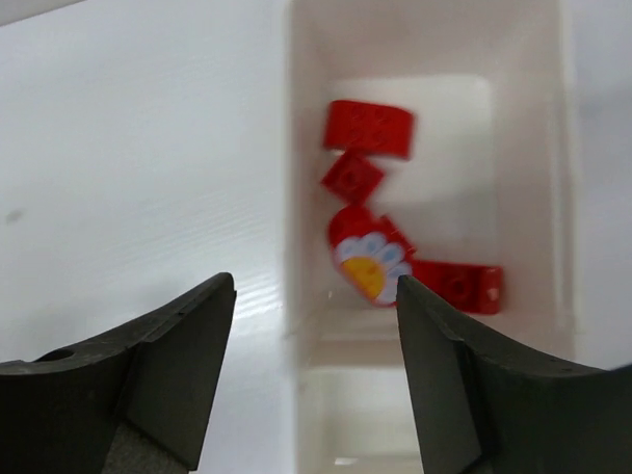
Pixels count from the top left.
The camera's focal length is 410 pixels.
(1) How much distance separates the camera from the point at (45, 321)?
Solution: Roughly 311mm
(2) How much distance separates the camera from the point at (107, 421)?
Solution: Roughly 68mm
(3) How much distance separates the camera from the point at (291, 45)?
Solution: Roughly 212mm
(4) How much distance separates the camera from the point at (129, 12)?
Solution: Roughly 308mm
(5) How much distance separates the camera from the point at (219, 343)?
Solution: Roughly 131mm
